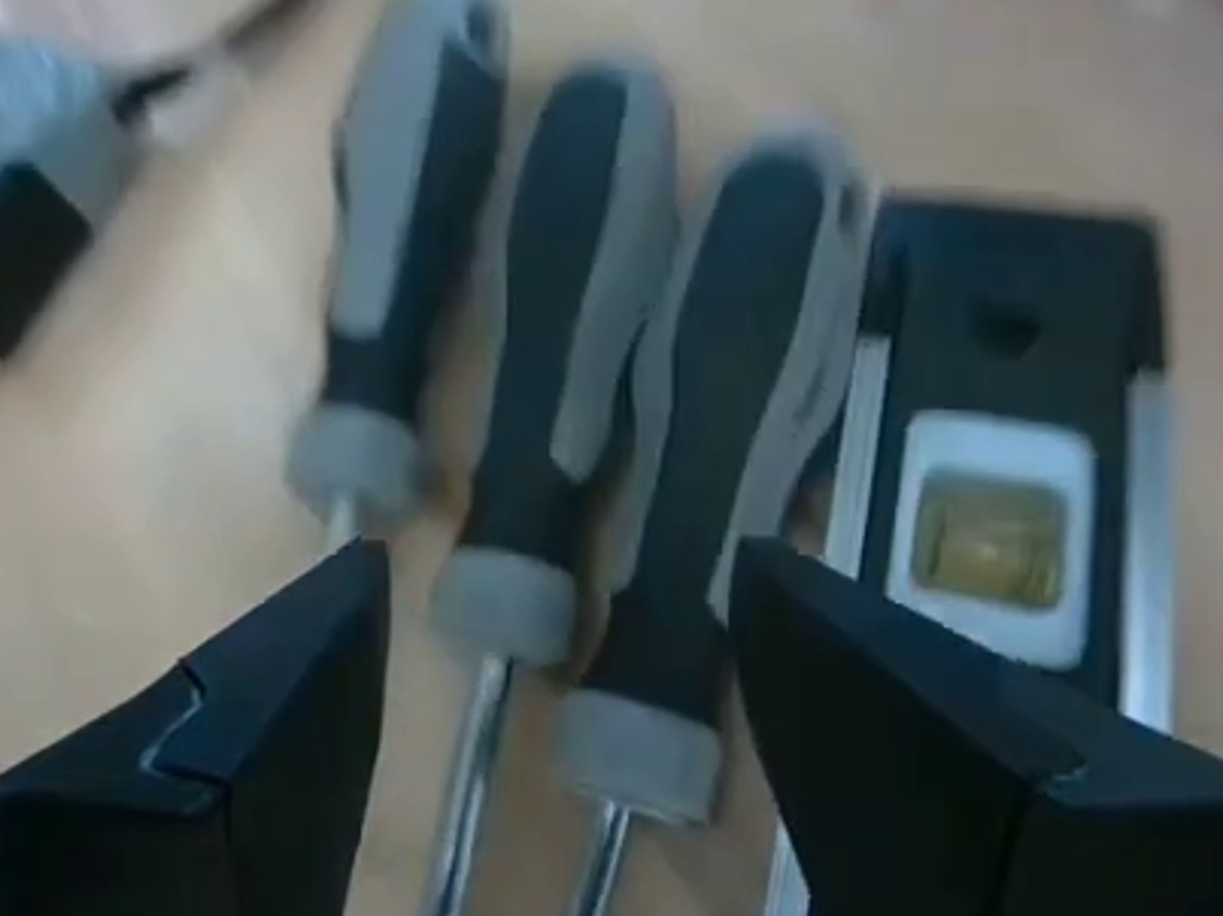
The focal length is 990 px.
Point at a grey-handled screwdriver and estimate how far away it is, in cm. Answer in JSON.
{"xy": [738, 377], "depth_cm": 13.5}
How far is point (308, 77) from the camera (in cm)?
21.7
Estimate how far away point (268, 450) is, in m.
0.174
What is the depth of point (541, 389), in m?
0.141
